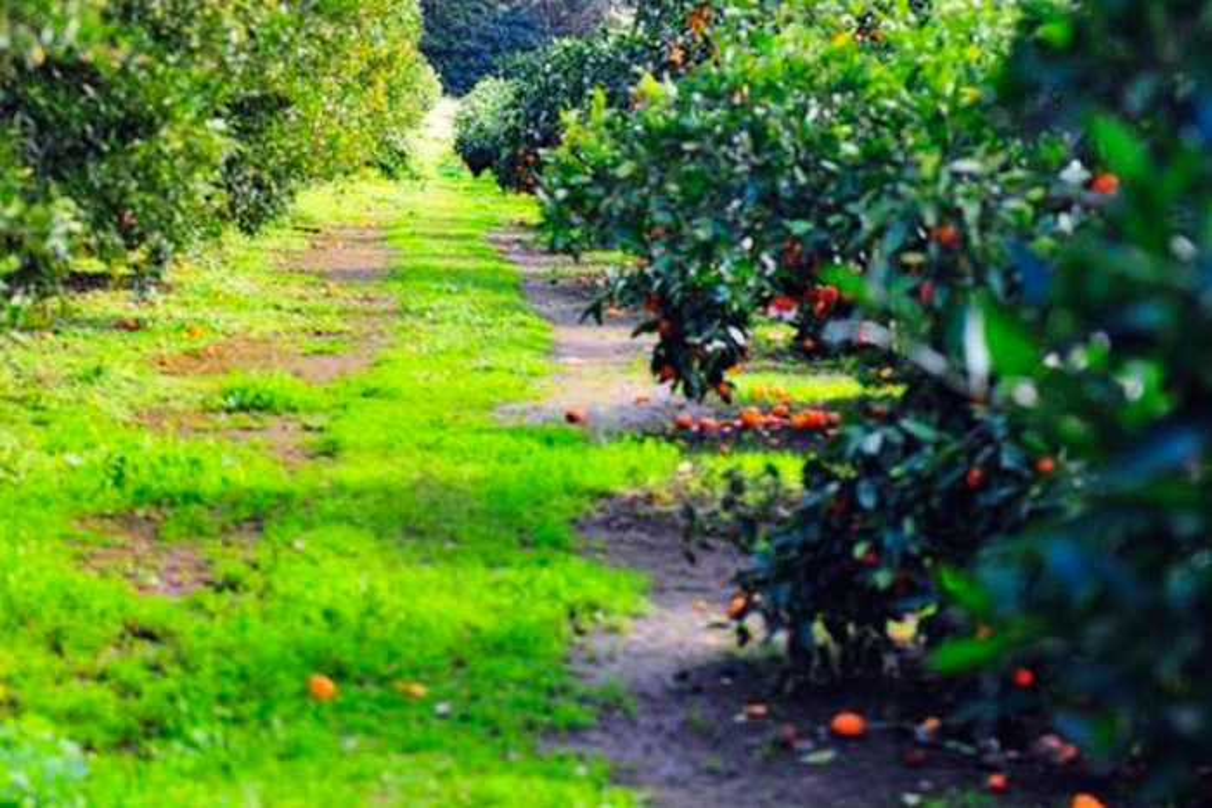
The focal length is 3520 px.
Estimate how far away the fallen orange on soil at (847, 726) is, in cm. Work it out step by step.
Edge pixels: (829, 725), (866, 725)
Real size ≈ 13.6 cm
Size in pixels = 866 - 829 = 37 px
Distance = focal length · real size / size in pixels = 3520 · 13.6 / 37 = 1293.8 cm
